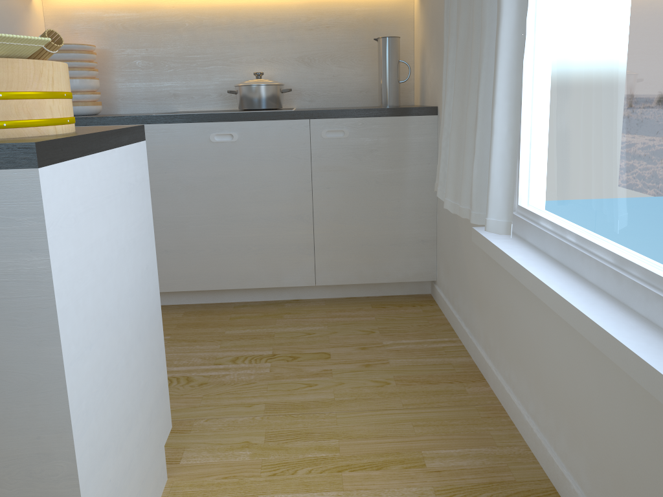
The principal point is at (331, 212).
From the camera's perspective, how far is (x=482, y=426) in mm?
1758

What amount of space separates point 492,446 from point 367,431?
37cm

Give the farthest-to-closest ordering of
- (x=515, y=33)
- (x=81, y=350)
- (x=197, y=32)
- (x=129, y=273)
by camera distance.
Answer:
1. (x=197, y=32)
2. (x=515, y=33)
3. (x=129, y=273)
4. (x=81, y=350)

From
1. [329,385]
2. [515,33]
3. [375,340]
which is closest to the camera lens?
[515,33]

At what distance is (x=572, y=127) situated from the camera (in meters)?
1.53

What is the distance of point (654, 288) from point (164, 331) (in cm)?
203

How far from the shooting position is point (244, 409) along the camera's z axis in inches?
74.5

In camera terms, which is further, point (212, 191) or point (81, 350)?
point (212, 191)

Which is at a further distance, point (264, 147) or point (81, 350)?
point (264, 147)

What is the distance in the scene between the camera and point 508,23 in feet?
5.05

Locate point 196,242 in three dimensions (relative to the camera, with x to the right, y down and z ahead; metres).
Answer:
(-0.65, 0.15, 2.75)

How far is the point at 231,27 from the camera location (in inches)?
123

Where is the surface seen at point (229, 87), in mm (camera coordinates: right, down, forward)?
(-567, -697, 3187)

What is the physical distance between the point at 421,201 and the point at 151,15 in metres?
1.77

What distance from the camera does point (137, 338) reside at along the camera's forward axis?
4.39 feet

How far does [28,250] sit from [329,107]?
2.47 metres

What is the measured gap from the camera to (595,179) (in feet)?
4.63

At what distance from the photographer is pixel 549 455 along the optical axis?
151 cm

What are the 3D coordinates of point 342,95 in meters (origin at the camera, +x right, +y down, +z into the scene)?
(0.06, -0.66, 3.22)

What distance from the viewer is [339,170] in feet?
8.90

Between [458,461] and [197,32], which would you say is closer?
[458,461]

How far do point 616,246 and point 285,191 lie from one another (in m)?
1.65

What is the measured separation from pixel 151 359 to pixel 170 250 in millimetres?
1358
